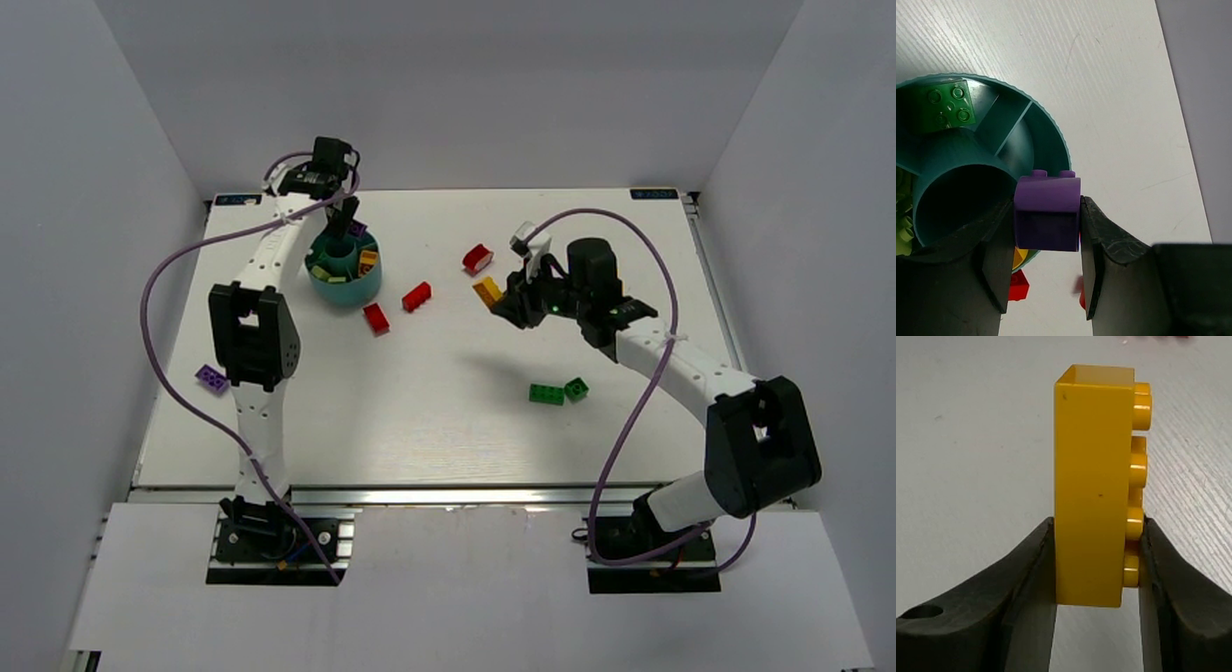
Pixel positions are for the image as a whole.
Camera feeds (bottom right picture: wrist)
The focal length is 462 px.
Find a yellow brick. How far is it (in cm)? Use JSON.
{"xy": [1092, 482], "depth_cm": 11.9}
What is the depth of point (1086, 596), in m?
0.132
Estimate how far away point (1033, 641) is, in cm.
9.3
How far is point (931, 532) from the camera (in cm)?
32.4
